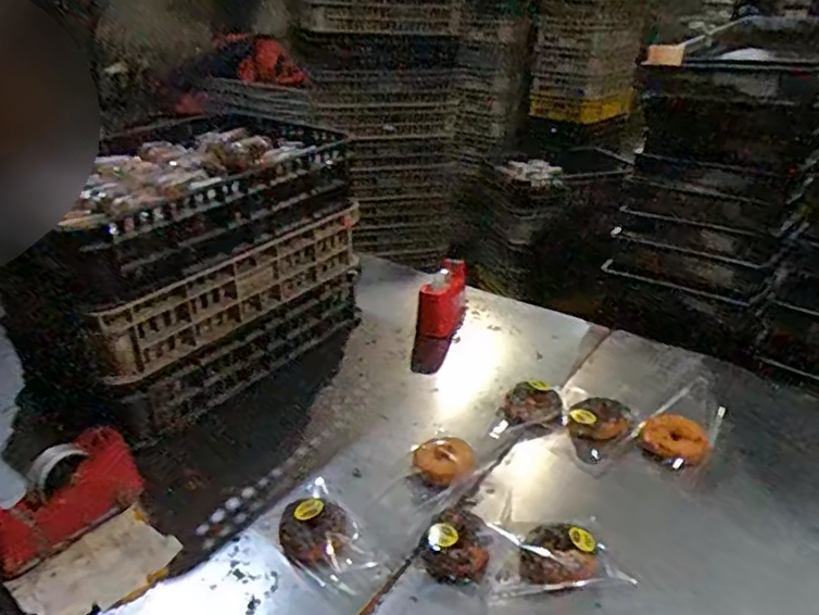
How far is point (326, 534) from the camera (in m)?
0.861
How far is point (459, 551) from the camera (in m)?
0.845
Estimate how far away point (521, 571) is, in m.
0.826
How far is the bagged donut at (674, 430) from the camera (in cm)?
107.6
